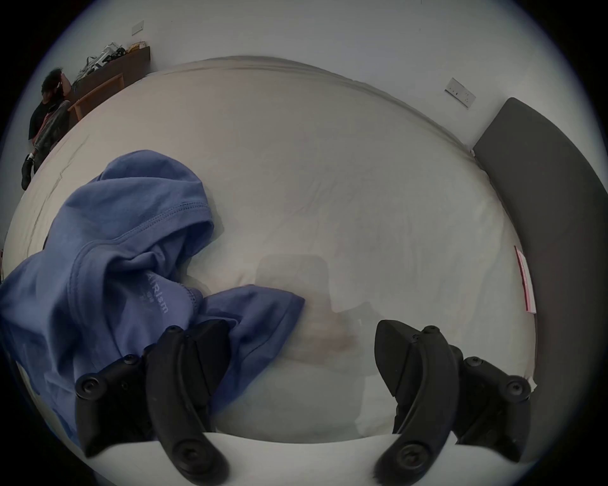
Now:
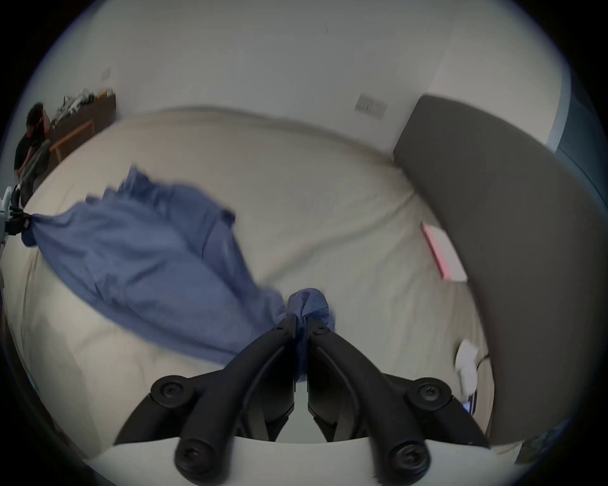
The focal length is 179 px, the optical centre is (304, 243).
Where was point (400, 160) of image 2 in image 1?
[483, 160]
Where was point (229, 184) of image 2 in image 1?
[362, 155]
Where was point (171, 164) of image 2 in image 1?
[244, 107]
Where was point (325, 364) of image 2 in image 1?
on the gripper
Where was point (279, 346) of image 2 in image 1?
on the gripper
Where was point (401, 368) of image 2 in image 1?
out of view
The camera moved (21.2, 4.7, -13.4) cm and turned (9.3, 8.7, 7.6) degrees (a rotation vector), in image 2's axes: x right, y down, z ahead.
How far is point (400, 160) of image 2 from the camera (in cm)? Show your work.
Same point in image 1: (483, 160)
Lens distortion: too large to triangulate
Depth by eye ≈ 88.5 cm
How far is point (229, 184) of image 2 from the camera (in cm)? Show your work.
Same point in image 1: (362, 155)
Lens distortion: too large to triangulate
Depth by eye ≈ 39.6 cm
